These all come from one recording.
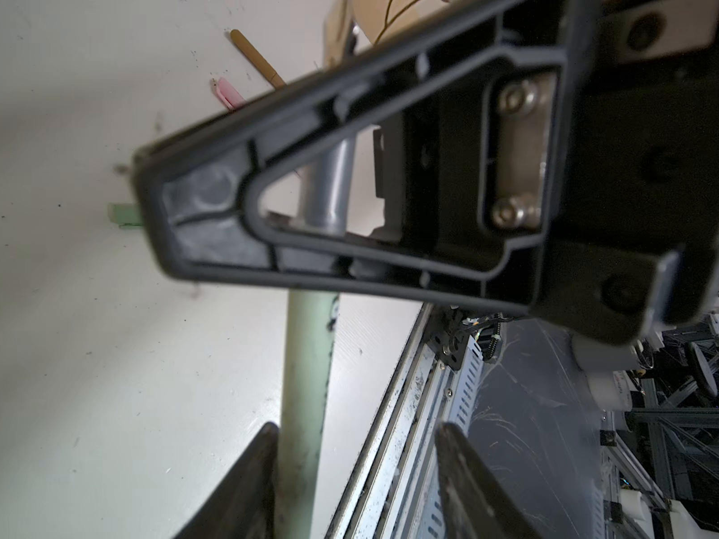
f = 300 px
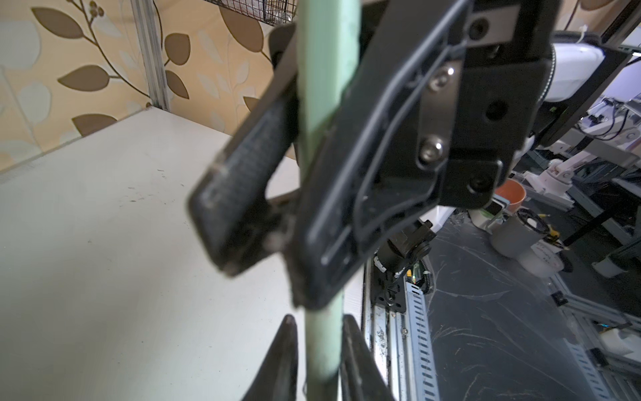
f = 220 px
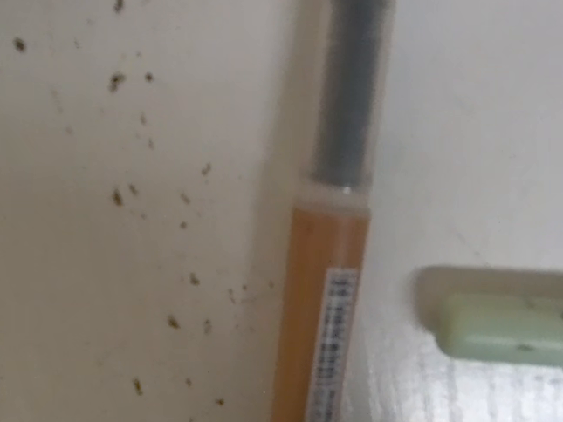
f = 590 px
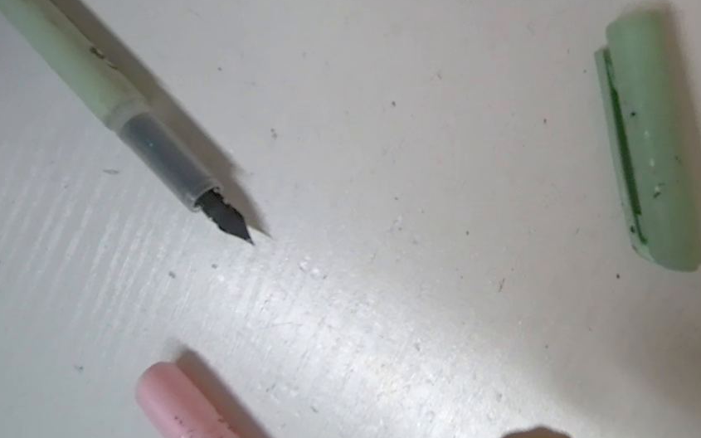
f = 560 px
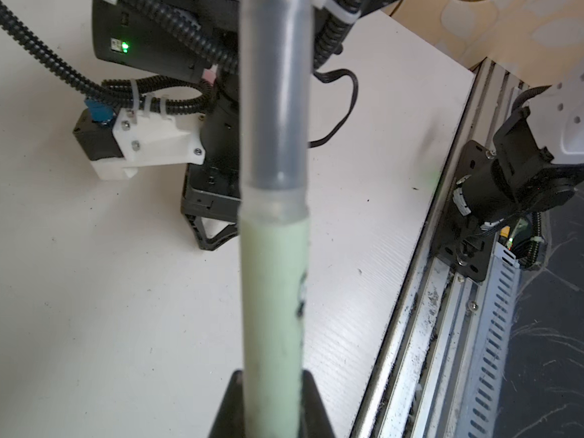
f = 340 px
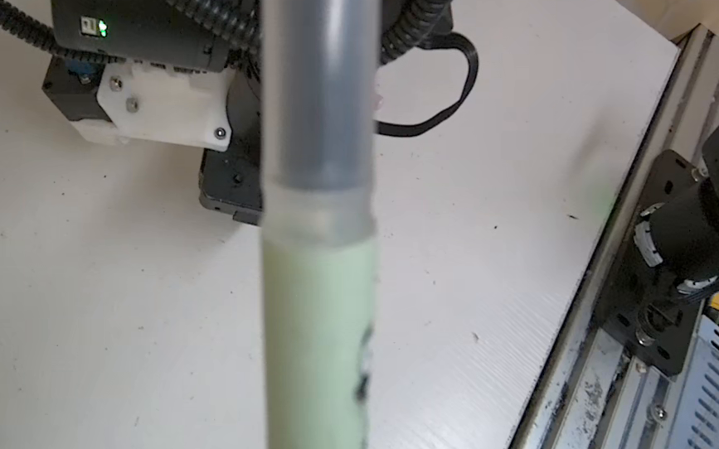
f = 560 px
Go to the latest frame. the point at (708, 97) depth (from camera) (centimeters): 59.6
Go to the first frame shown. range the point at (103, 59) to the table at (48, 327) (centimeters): 21.2
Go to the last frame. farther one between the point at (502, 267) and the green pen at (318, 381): point at (502, 267)
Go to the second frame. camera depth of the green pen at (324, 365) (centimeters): 6.6
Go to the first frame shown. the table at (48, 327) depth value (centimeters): 19.0
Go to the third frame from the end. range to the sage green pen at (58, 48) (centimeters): 17.5
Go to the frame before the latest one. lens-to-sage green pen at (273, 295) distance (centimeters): 5.9
